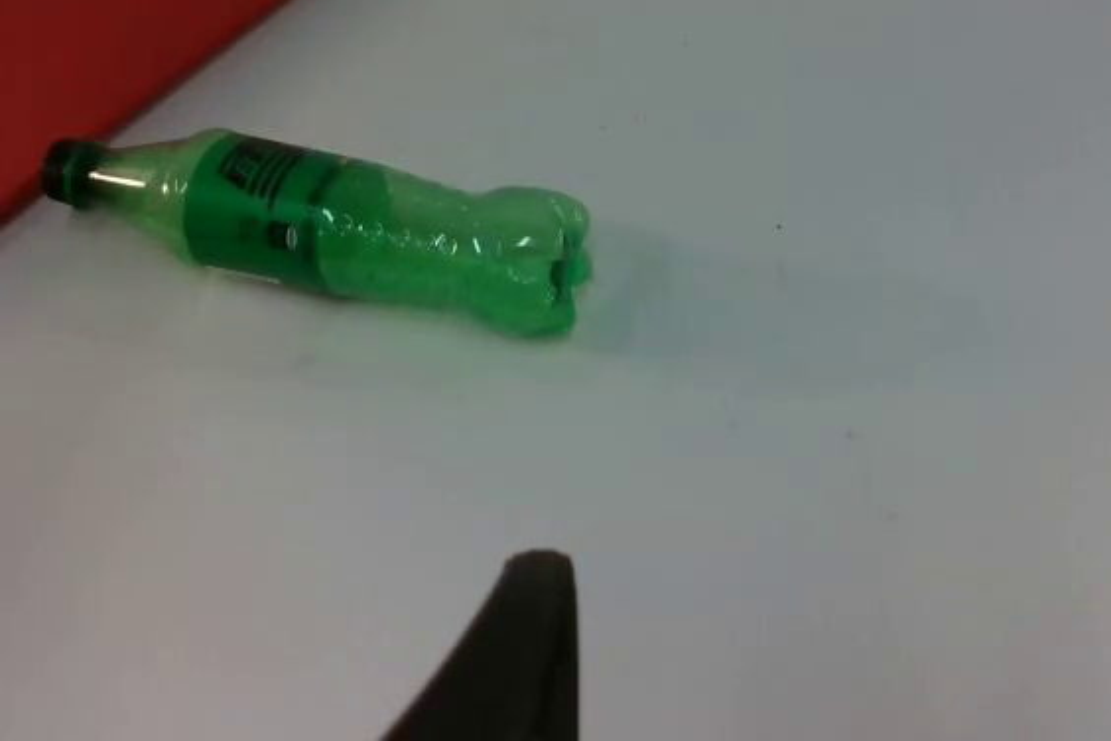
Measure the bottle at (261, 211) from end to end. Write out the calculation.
Physical span ≈ 23.7 cm
Endpoints: (44, 171), (590, 273)
Span in the image = √((590 - 44)² + (273 - 171)²) = 555 px
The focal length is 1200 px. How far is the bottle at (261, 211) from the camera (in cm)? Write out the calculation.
Depth = focal length · physical span / span in the image = 1200 · 23.7 / 555 = 51.2 cm
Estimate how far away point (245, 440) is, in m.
0.466
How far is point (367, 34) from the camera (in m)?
0.630
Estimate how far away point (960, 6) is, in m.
0.624
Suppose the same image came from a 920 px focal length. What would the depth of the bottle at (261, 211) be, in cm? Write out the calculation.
Depth = focal length · physical span / span in the image = 920 · 23.7 / 555 = 39.3 cm
